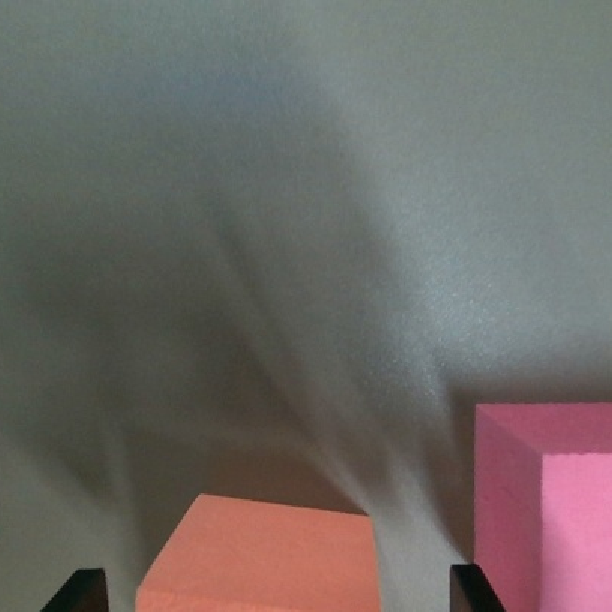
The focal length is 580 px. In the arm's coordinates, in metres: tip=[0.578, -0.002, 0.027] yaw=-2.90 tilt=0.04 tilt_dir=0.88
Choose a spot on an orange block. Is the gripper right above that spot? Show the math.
Orange block: at (261, 599)
Spot straight below the gripper: (280, 573)
Offset right in the picture ≈ -0.002 m
Offset up in the picture ≈ 0.008 m, after correcting for the viewing angle (in raw pixels, the point is below the landing spot)
Picture right, in the arm's axes = (cos(yaw), sin(yaw)) = (cos(-2.90), sin(-2.90)) = (-0.971, -0.239)
Picture up, in the arm's axes = (-sin(yaw), cos(yaw)) = (0.239, -0.971)
Move = offset right × picture right + offset up × picture up = -0.002 × (-0.971, -0.239) + 0.008 × (0.239, -0.971) = (0.004, -0.007) m
New position = tip + move = (0.578, -0.002) + (0.004, -0.007) = (0.582, -0.009) m
Distance to move = √(0.004² + (-0.007)²) = 0.008 m
Lined up (within 0.02 m)? 0.008 < 0.02, so yes
